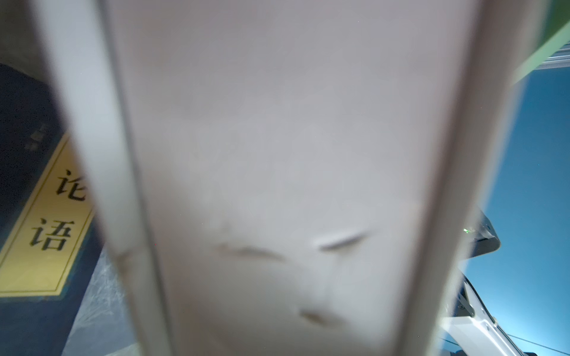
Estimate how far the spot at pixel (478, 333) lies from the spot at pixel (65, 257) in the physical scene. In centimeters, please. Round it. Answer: 43
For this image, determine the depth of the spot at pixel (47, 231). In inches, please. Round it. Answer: 5
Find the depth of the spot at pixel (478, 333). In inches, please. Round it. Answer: 10
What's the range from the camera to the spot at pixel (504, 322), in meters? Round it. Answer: 0.56
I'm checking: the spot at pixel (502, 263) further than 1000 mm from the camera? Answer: Nope
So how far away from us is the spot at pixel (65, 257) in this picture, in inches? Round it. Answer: 5
